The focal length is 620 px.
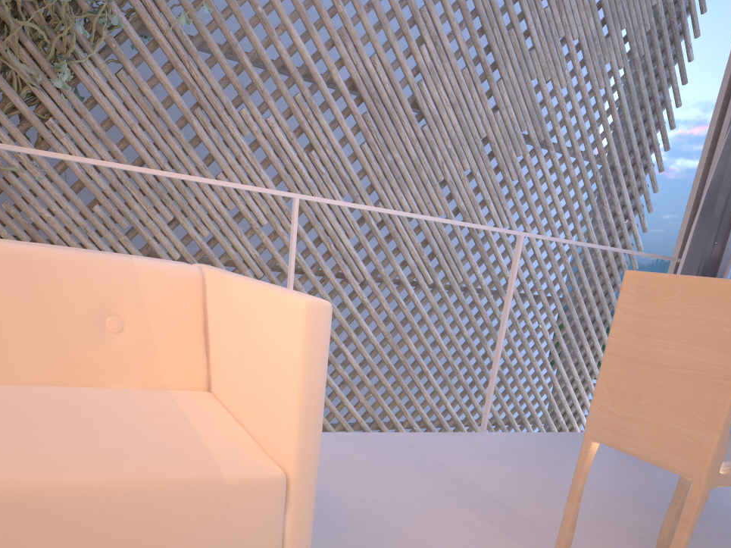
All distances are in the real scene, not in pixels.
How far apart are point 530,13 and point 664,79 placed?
1.06 metres

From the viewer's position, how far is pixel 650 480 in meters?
1.35

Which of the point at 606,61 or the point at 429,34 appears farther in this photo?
the point at 606,61

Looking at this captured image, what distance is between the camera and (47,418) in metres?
0.57

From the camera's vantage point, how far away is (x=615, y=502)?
3.80ft

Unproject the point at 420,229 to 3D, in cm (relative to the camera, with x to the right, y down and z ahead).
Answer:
(28, -21, 351)

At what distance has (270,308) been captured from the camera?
0.60 meters

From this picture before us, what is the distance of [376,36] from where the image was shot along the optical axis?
10.6 feet

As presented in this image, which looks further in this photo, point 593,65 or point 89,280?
point 593,65

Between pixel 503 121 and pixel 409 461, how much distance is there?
2.68 meters

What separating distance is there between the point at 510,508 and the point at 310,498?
0.65 metres

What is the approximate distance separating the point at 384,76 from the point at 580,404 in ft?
8.03

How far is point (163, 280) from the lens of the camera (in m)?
0.83

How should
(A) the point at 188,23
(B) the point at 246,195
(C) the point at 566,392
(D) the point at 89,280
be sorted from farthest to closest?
(C) the point at 566,392 → (B) the point at 246,195 → (A) the point at 188,23 → (D) the point at 89,280

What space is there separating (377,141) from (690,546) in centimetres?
256

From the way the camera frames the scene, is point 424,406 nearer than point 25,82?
No

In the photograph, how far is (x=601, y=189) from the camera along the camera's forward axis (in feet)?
13.3

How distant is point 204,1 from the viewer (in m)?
2.86

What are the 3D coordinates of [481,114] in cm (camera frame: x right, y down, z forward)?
(57, -72, 357)

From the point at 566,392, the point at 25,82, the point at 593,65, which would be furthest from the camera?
the point at 566,392

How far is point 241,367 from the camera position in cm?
69

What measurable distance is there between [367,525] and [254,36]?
243cm

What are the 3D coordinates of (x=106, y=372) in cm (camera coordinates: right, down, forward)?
(-31, 11, 77)
